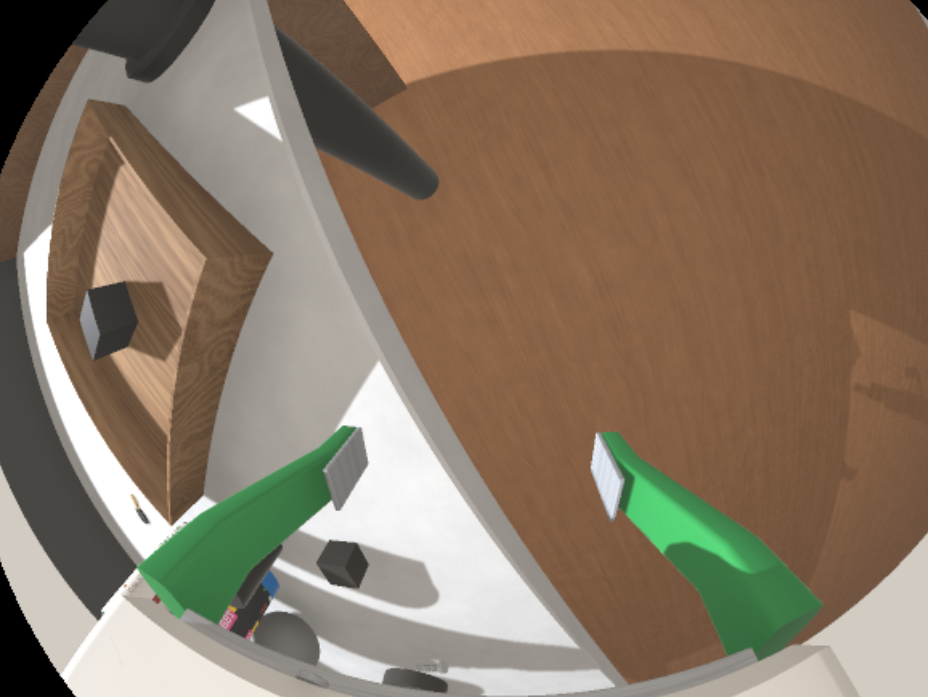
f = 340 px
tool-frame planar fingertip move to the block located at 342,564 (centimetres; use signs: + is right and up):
(-7.9, -8.1)
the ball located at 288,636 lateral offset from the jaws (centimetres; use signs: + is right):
-16.8
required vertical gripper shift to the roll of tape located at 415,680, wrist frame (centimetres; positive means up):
-28.8
